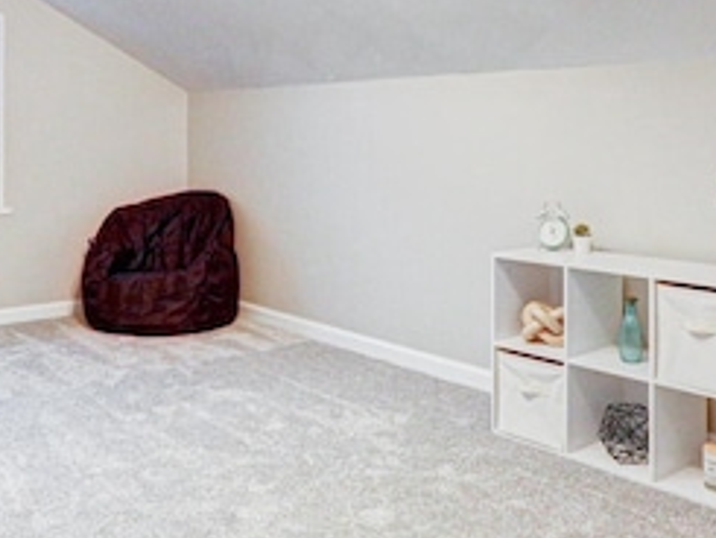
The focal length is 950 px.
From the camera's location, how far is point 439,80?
441cm

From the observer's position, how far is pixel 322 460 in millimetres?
3467

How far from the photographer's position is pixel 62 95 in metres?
5.78

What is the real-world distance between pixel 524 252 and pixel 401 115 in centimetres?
121

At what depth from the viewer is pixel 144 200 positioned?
20.2 ft

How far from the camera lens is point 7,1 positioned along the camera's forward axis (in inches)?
215

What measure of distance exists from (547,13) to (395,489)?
1.78 metres

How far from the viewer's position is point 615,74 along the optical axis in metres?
3.66

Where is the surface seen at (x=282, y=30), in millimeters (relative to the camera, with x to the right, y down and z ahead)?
(-383, -1201, 4621)

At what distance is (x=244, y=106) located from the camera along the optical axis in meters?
5.74

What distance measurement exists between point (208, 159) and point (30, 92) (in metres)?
1.19

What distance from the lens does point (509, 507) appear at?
3.08 meters

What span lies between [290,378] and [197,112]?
2.41 meters

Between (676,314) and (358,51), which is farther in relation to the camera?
(358,51)

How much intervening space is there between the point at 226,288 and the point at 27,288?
1263mm

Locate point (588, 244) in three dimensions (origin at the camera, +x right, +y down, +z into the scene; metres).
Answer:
(0.91, -0.11, 3.79)

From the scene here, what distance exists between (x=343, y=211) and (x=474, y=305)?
3.41 feet

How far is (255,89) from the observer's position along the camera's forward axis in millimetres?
5603

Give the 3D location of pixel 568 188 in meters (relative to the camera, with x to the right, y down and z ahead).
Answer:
(0.87, -0.35, 3.93)
